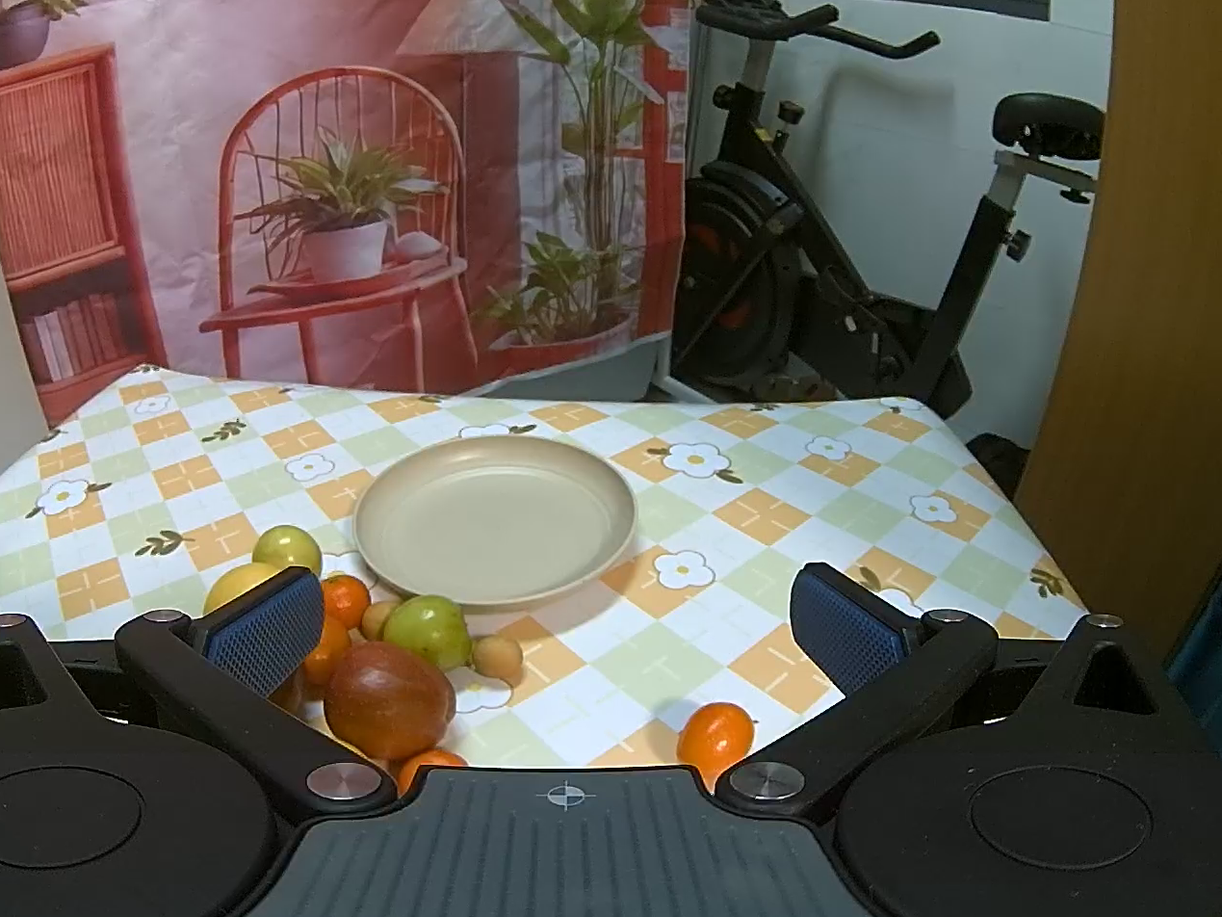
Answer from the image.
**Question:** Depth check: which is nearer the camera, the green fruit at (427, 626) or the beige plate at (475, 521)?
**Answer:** It's the green fruit.

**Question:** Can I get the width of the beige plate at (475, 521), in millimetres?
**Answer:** I'd say 194 mm.

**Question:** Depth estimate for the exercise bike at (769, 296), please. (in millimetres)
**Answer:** Around 1426 mm.

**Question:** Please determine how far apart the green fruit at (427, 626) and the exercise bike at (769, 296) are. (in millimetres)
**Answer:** About 1218 mm apart.

